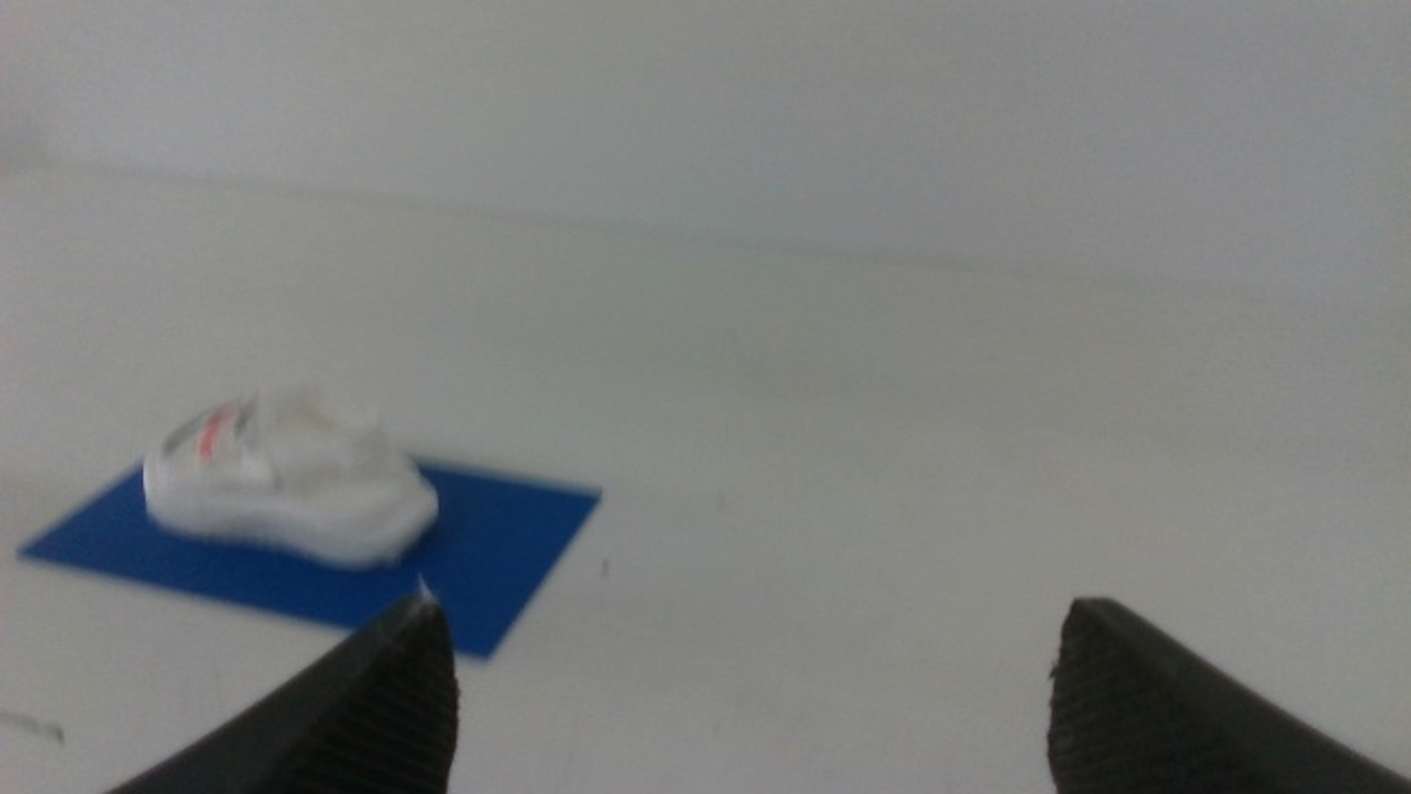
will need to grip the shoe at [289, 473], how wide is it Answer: That'd be about 6.3 cm.
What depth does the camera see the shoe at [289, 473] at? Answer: The camera is 37.1 cm from the shoe at [289, 473].
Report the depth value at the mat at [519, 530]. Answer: 39.4 cm from the camera.
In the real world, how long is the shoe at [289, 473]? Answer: I'd put the shoe at [289, 473] at 10.8 cm.
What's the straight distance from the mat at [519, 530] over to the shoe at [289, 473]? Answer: Close to 8.7 cm.
